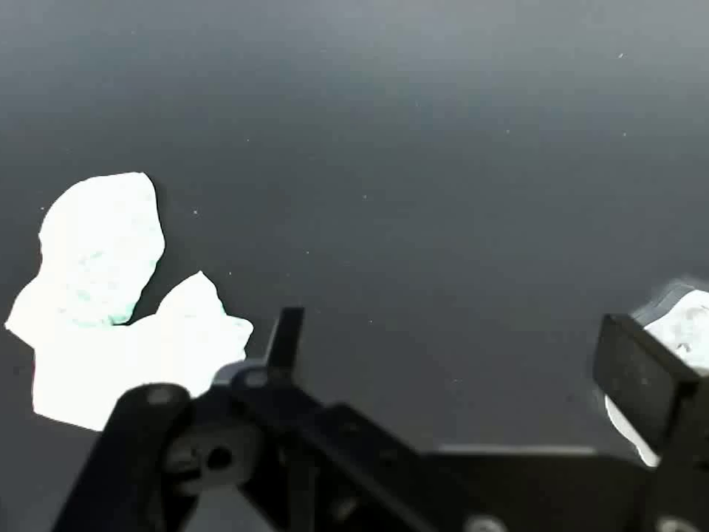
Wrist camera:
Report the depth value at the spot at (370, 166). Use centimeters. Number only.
46.4

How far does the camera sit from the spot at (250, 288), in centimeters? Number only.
47.8

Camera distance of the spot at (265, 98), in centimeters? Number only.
43.9

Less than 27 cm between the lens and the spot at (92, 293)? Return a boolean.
false

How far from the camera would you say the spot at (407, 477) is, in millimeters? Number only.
80

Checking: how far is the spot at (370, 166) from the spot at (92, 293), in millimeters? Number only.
255

